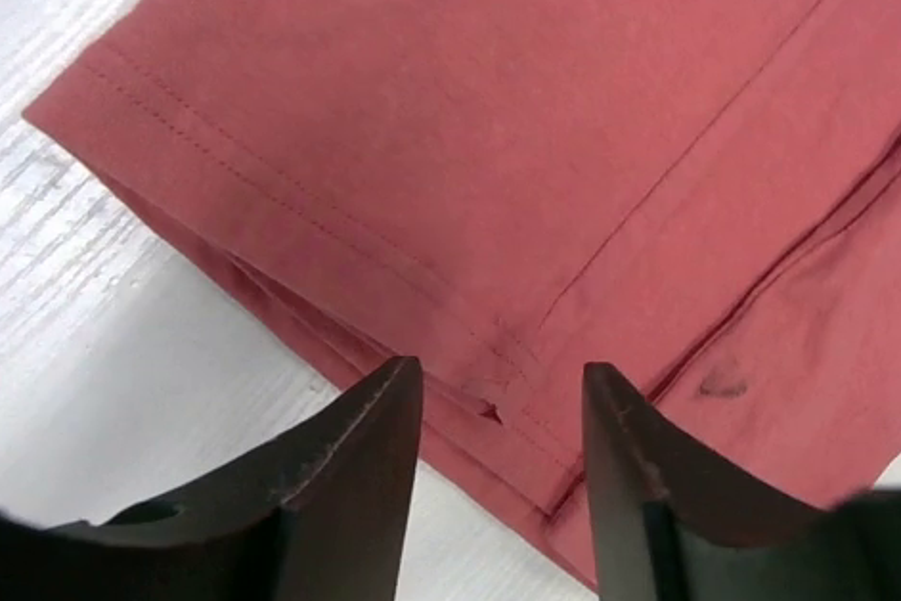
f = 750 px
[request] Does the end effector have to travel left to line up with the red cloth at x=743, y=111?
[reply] No.
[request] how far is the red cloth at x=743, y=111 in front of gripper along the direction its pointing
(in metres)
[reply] About 0.105 metres.
